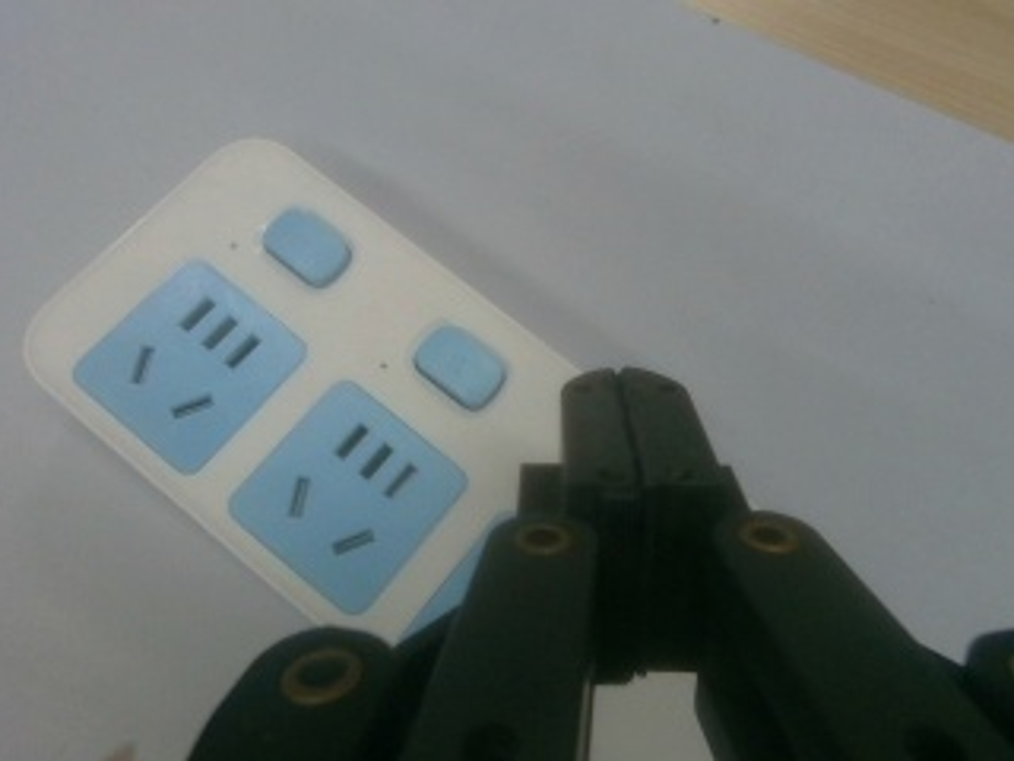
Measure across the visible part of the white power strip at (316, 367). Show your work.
True size ≈ 6.8 cm
Edges: (200, 520), (410, 245)
Size in pixels = √((410 − 200)² + (520 − 245)²) = 346 px
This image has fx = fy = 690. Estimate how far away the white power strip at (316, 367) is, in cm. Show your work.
Distance from the camera = focal length × true size ÷ size in pixels = 690 × 6.8 ÷ 346 = 13.6 cm
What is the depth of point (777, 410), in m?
0.18
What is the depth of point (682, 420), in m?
0.10
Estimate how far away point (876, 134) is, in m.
0.20
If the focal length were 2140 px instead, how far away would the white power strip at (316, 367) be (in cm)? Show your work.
Distance from the camera = focal length × true size ÷ size in pixels = 2140 × 6.8 ÷ 346 = 42.1 cm
